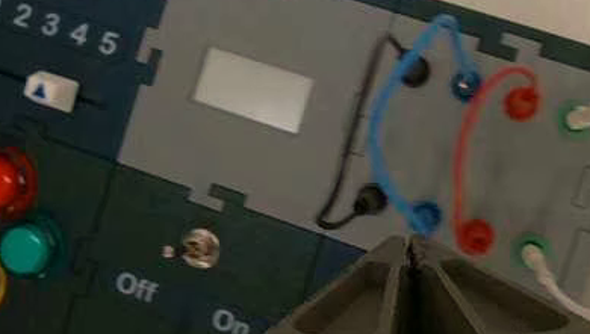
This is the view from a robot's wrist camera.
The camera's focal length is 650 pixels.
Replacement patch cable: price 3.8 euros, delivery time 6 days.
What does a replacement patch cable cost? A replacement patch cable costs 3.8 euros.
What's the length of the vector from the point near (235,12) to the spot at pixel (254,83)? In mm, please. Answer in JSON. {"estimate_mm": 33}
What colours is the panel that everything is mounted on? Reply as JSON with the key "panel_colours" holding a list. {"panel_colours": ["grey", "dark blue-green"]}
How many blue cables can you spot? Just one
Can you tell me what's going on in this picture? A gripper points at a panel fitted with coloured cables plugged into sockets, a toggle switch, a slider and round buttons.
